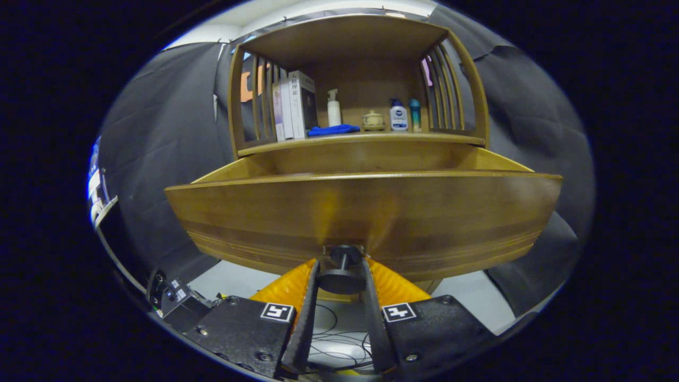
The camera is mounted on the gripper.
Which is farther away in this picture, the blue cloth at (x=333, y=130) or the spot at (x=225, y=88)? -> The spot at (x=225, y=88)
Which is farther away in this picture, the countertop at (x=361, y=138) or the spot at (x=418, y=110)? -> The spot at (x=418, y=110)
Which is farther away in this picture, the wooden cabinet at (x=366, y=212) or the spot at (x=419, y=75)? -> The spot at (x=419, y=75)
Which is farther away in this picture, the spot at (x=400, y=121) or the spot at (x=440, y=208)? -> The spot at (x=400, y=121)
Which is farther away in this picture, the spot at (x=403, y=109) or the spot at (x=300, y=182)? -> The spot at (x=403, y=109)
